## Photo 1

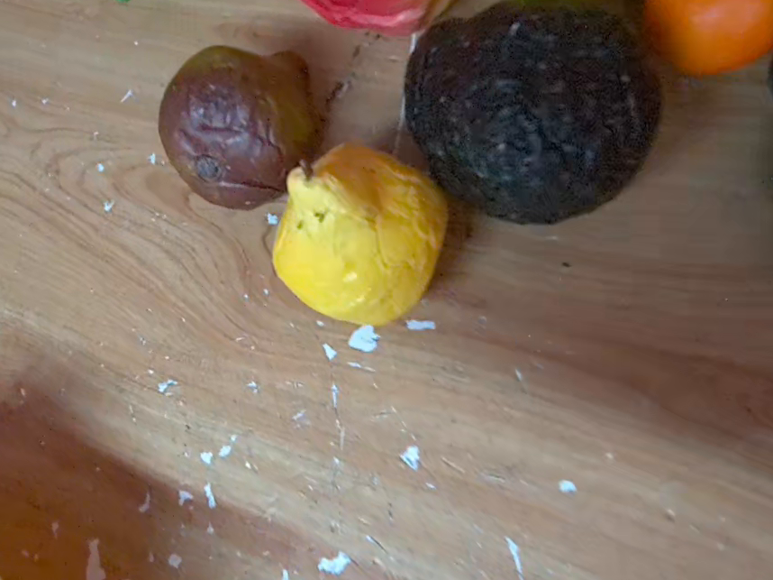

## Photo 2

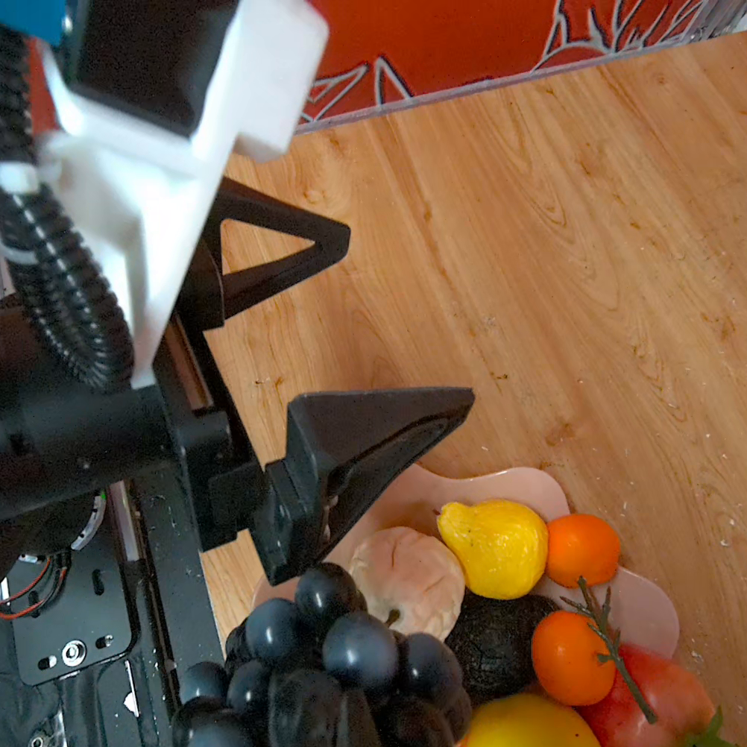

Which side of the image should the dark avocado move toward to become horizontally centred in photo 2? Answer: left
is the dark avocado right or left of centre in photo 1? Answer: right
